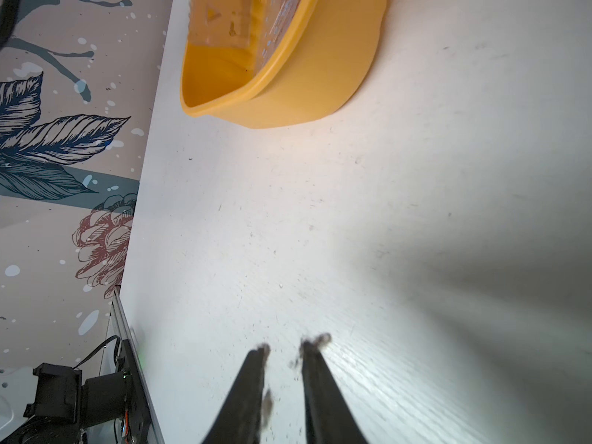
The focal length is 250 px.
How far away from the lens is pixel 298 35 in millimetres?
108

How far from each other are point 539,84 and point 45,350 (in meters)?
0.875

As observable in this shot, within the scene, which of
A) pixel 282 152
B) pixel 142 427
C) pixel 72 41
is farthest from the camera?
pixel 72 41

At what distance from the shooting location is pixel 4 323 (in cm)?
48.9

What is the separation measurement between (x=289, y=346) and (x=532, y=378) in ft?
0.389

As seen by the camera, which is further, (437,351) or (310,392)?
(437,351)

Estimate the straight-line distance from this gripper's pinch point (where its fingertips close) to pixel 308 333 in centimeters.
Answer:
6.8

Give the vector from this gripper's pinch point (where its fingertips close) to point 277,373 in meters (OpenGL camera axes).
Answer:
(-0.007, -0.049, -0.079)

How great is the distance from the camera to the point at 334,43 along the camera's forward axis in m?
0.124

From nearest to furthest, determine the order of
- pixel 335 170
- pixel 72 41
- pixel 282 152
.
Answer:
pixel 335 170, pixel 282 152, pixel 72 41

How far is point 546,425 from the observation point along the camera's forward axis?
0.089 meters

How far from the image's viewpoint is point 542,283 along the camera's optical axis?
9.3 centimetres

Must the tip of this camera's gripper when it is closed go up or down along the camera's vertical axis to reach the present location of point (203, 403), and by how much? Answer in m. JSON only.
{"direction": "down", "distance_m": 0.113}

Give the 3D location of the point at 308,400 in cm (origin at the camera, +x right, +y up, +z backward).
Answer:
(0.3, -4.9, -7.4)

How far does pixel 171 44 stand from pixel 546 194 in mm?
621

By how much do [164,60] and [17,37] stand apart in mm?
251

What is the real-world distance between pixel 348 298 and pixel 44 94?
681mm

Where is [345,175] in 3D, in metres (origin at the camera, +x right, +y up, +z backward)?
(0.030, 0.026, -0.153)

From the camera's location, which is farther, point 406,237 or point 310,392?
point 406,237

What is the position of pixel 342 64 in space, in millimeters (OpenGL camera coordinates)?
(24, 78, -133)

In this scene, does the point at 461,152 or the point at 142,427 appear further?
the point at 142,427

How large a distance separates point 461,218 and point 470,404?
68 millimetres

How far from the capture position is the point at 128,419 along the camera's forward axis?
36.2 cm

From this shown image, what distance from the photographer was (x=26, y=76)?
442 mm

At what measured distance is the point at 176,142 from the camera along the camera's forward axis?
1.273 feet

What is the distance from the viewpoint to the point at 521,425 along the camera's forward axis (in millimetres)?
93

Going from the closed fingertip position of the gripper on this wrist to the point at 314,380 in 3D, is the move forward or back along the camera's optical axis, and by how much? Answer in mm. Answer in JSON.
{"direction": "back", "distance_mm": 19}
